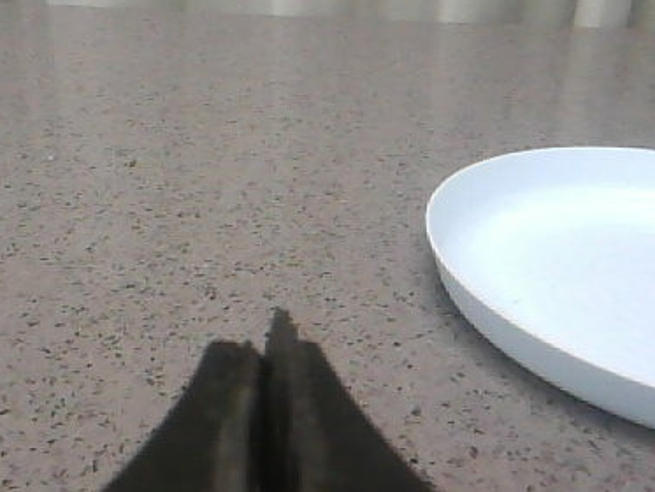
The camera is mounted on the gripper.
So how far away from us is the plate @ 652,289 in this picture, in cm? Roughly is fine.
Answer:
The camera sees the plate @ 652,289 at a depth of 32 cm.
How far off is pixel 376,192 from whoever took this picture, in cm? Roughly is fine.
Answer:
Along the camera's viewing axis, pixel 376,192 is 38 cm out.
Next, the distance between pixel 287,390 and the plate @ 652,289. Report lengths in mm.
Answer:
A string stretched from pixel 287,390 to the plate @ 652,289 would measure 248 mm.
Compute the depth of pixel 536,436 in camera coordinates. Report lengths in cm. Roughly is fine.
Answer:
The distance from the camera to pixel 536,436 is 24 cm.
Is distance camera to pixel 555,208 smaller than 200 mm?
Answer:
no
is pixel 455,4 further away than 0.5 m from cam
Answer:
yes
